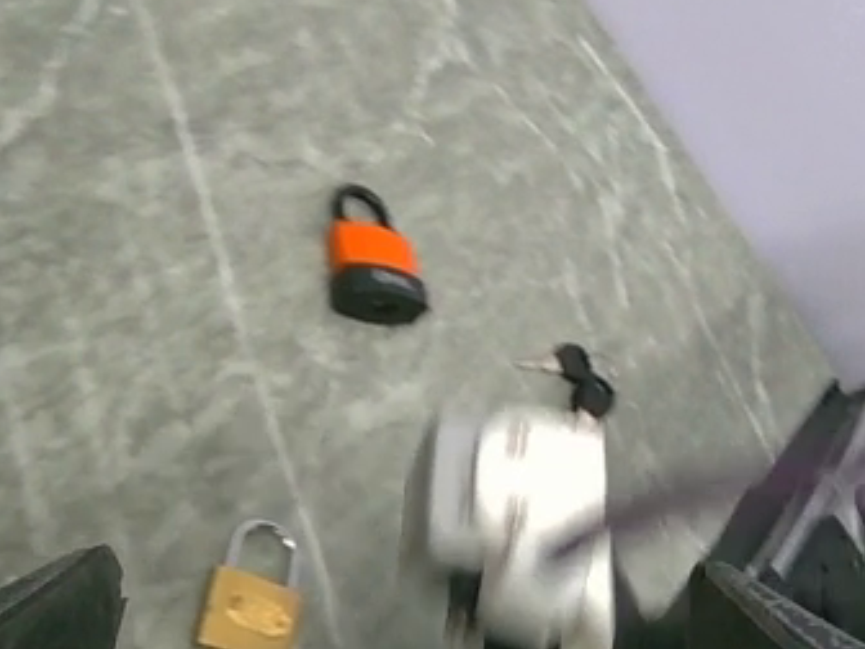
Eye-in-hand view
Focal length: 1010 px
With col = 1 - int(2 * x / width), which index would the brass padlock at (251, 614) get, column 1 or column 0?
column 1
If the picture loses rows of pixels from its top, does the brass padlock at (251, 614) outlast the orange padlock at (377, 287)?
yes
